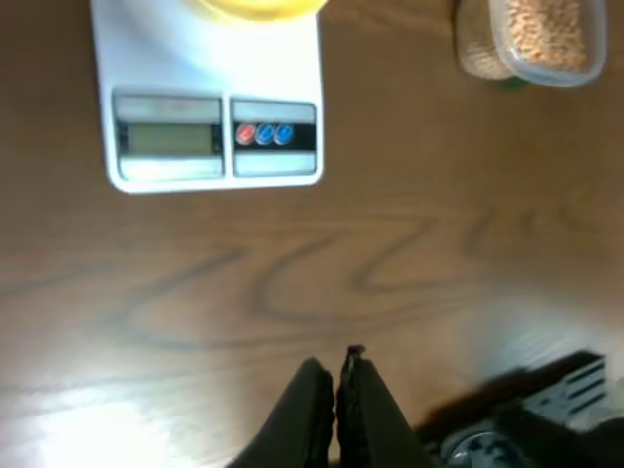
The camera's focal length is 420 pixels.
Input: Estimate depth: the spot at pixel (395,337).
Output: 39.6 centimeters
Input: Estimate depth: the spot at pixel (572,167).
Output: 51.7 centimeters
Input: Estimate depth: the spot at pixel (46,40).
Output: 26.7 centimeters
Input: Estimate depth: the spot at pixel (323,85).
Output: 35.3 centimeters
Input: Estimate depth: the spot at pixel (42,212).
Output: 26.9 centimeters
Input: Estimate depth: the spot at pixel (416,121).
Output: 39.9 centimeters
